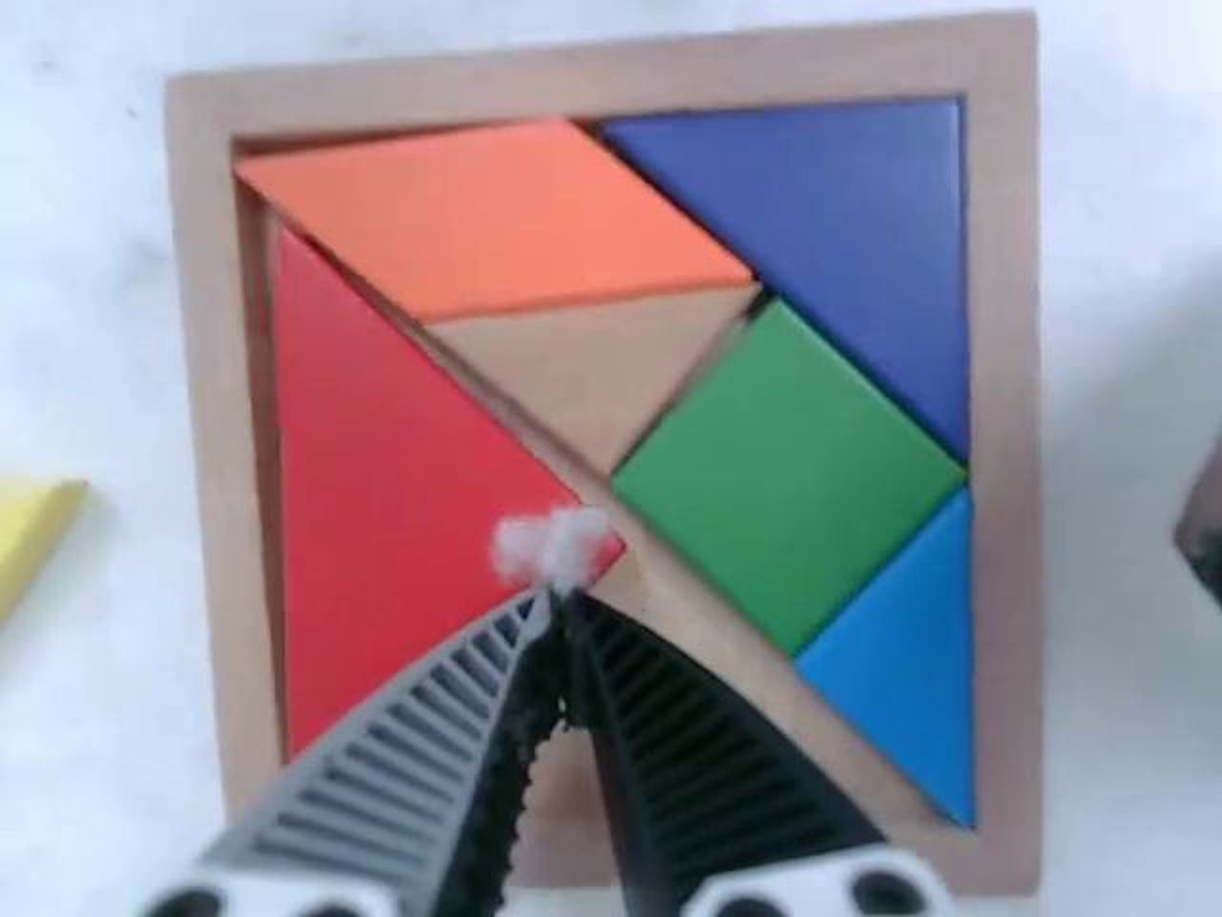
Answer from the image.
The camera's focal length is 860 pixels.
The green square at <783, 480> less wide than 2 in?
Yep
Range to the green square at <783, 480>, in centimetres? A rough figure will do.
12
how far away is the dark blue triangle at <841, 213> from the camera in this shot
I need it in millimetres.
115
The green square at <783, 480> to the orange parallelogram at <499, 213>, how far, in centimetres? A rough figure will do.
5
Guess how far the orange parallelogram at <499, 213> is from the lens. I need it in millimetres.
121
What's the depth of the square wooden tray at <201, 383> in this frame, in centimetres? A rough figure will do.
13
